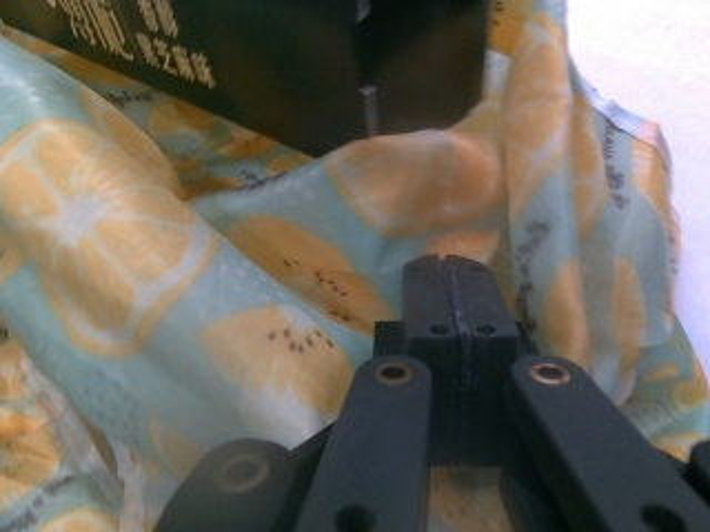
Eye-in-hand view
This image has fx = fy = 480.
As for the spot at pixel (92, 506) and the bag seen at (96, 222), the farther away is the spot at pixel (92, 506).
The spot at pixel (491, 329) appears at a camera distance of 3.3 in.
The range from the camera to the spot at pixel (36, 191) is 4.8 in.
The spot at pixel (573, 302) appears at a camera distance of 3.9 in.
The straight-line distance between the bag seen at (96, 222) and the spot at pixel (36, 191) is 0.9 in.
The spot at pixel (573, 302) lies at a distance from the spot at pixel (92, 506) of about 5.6 in.
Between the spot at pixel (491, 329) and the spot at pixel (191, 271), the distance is 2.5 in.
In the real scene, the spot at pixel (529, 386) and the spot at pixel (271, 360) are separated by 1.9 in, point to point.
